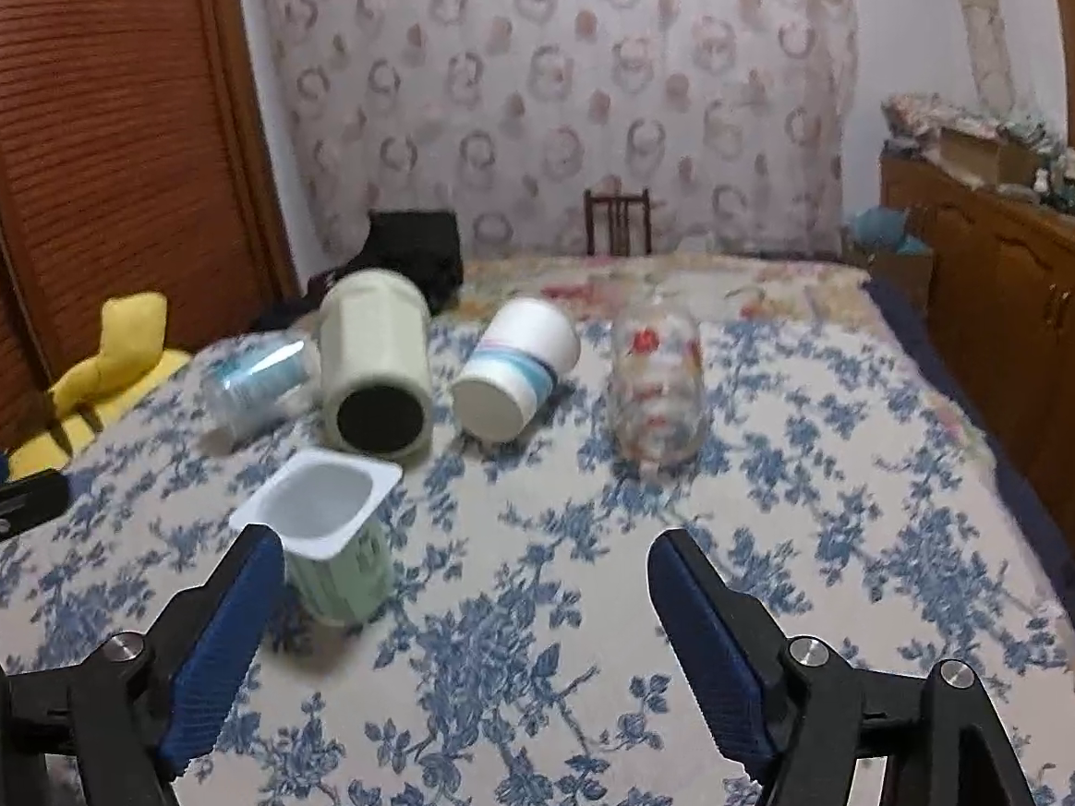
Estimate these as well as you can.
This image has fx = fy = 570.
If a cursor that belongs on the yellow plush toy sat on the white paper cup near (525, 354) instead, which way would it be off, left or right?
right
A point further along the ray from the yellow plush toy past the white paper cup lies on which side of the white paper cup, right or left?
right
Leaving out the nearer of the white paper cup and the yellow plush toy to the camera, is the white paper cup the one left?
no
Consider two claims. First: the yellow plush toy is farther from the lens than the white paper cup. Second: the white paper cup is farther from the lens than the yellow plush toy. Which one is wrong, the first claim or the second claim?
the second claim
